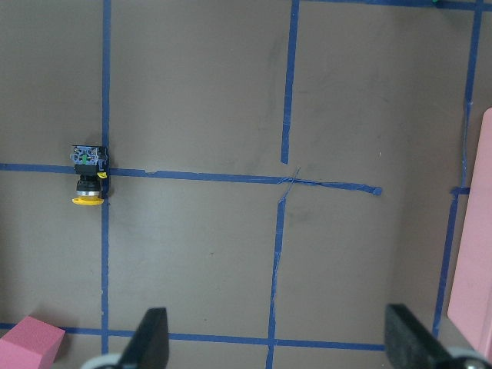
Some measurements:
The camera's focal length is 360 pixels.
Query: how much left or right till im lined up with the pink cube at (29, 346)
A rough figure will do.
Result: 299 millimetres left
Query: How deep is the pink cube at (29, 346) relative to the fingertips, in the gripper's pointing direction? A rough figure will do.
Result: around 282 millimetres
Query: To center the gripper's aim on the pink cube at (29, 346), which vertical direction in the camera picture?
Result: down
